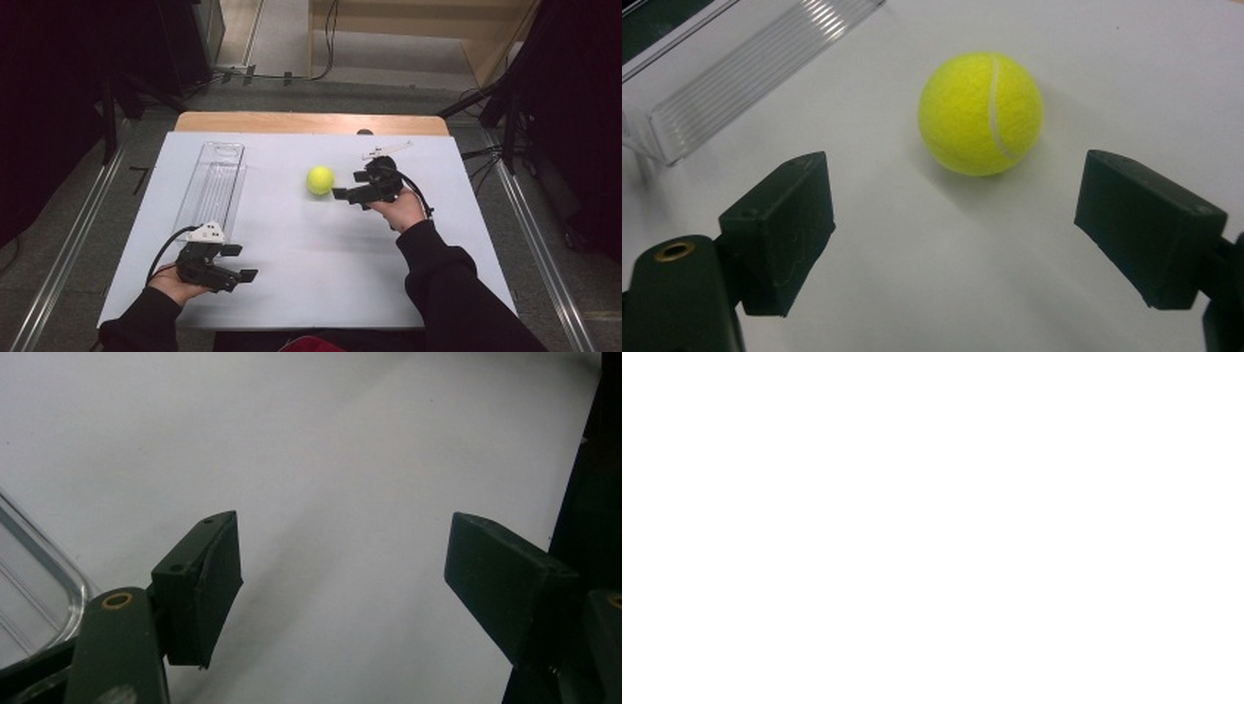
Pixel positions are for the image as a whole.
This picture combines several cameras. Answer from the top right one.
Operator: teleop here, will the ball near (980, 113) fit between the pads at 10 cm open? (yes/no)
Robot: Yes.
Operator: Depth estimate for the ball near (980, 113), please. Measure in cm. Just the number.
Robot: 14.8
